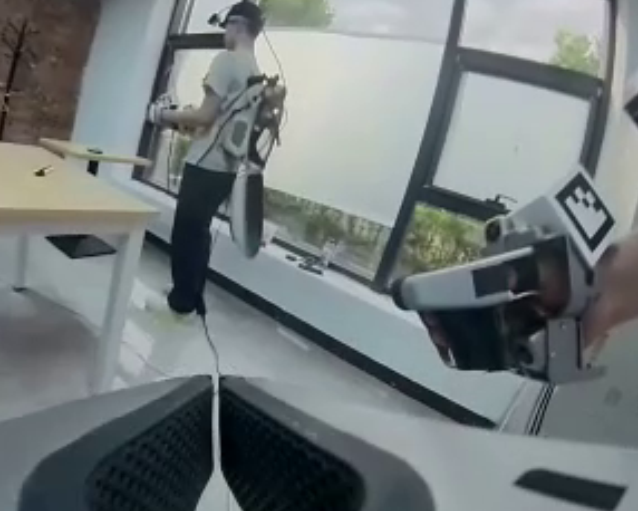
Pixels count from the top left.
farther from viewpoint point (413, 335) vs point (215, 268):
point (215, 268)
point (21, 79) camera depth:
2.15m
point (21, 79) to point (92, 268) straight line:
2.41m
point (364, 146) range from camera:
2.09m
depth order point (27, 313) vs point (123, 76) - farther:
point (123, 76)
